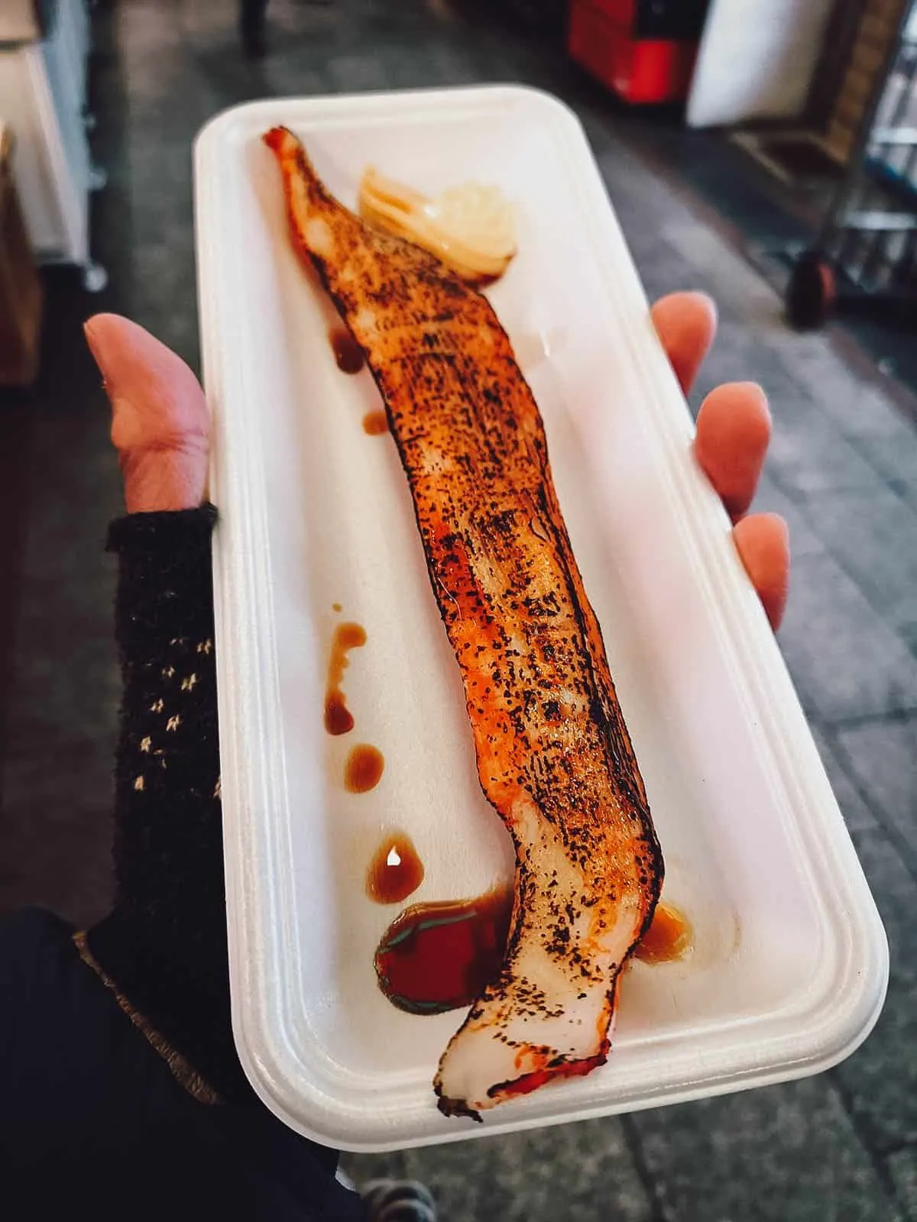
Side to side, the width of the rectangular food container at pixel (407, 674) is about 10 cm.
